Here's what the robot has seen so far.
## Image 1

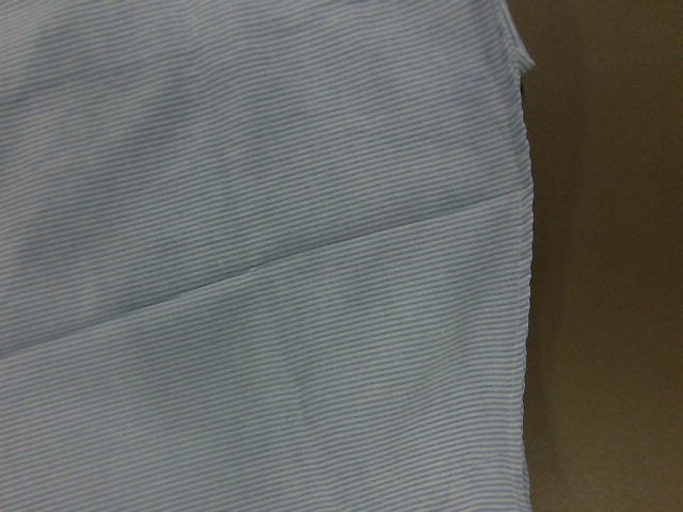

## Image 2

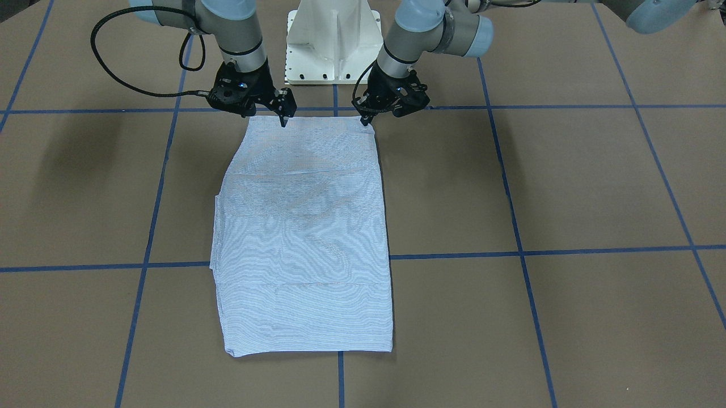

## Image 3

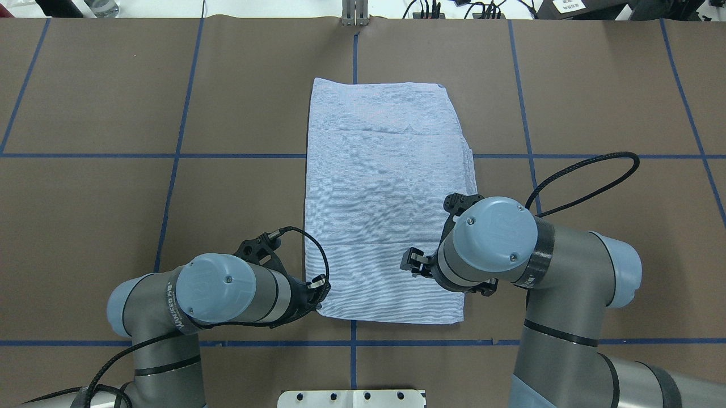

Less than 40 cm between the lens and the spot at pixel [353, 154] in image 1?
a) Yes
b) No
a) Yes
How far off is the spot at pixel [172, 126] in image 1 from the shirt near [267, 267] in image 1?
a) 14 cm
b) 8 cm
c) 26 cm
b) 8 cm
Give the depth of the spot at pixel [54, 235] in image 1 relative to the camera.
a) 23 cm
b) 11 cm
a) 23 cm
